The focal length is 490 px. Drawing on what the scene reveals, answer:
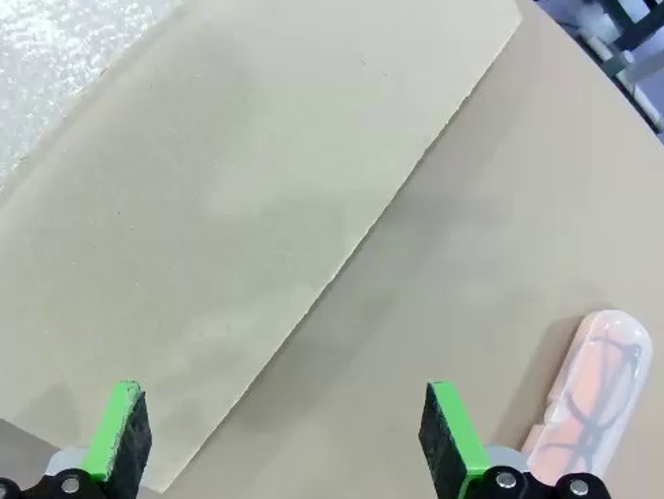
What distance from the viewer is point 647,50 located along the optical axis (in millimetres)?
1584

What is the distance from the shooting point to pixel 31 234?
13.4 cm

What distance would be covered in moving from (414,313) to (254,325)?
9.9cm

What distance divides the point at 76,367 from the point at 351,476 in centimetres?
15.6

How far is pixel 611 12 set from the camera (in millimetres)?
1635

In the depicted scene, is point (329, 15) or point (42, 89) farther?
point (42, 89)

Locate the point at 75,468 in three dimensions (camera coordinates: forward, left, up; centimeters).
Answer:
(9.1, 5.7, -4.8)

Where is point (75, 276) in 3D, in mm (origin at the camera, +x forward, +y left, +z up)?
(145, 83, -8)

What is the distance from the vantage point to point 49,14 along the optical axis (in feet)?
0.74

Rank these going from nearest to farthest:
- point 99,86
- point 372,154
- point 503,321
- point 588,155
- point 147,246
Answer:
1. point 99,86
2. point 147,246
3. point 372,154
4. point 503,321
5. point 588,155

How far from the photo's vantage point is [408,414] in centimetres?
25.4

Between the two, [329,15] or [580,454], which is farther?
[580,454]

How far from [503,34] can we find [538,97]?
6.0cm

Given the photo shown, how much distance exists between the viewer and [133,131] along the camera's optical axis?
149mm

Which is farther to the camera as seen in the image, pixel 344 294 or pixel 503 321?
pixel 503 321

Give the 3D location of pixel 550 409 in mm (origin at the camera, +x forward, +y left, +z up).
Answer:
(273, -136, -98)

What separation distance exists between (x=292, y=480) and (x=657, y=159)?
365 millimetres

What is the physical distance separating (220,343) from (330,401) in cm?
8.0

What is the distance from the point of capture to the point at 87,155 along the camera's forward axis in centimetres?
14.0

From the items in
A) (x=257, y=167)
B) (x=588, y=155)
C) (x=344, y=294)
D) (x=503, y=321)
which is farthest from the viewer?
(x=588, y=155)

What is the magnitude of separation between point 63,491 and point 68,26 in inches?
9.63

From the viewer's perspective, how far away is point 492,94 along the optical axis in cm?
29.6

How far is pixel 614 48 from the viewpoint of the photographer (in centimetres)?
157.7
